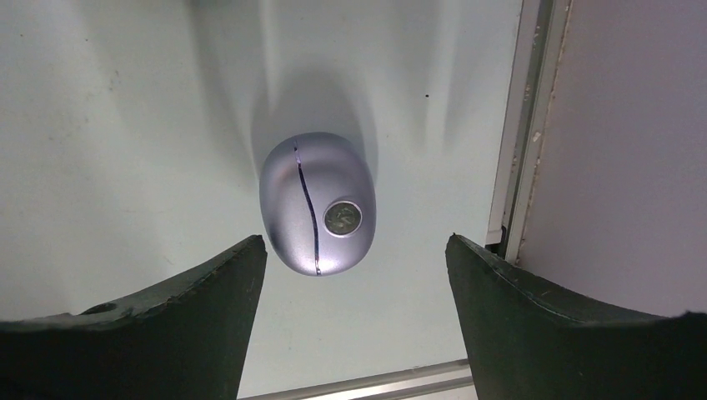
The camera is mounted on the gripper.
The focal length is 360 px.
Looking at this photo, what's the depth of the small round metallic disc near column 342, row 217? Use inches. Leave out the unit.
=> 5.7
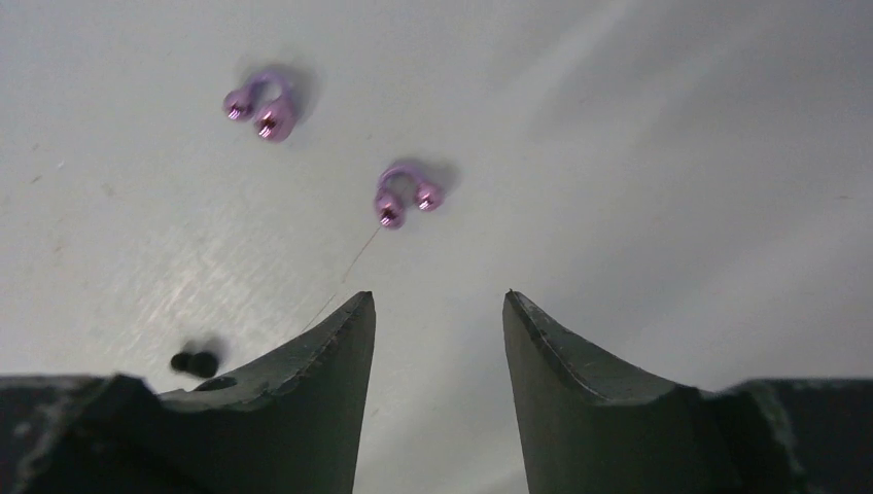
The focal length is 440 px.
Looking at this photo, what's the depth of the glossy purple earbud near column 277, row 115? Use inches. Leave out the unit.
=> 7.0
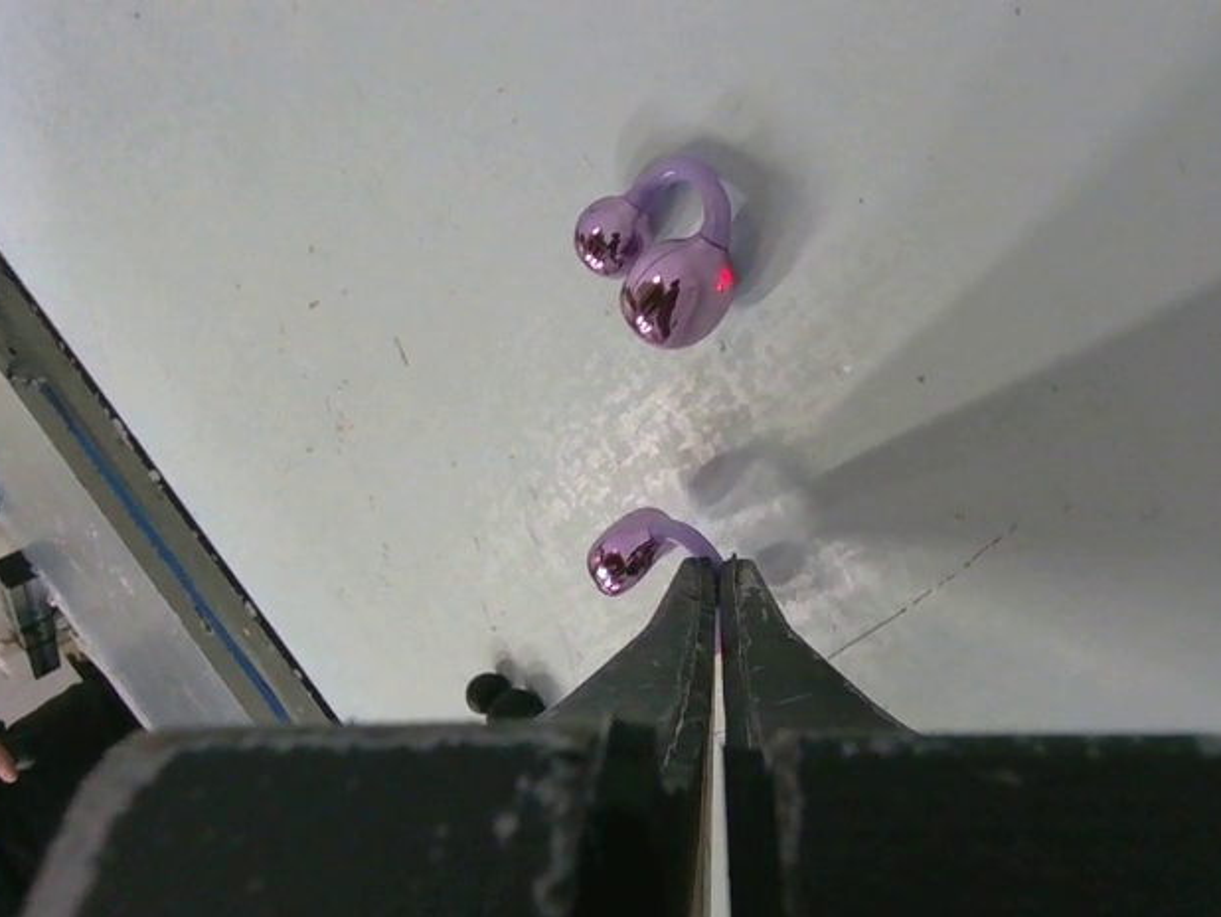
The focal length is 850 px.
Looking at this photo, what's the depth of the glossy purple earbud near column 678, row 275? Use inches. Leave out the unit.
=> 4.9
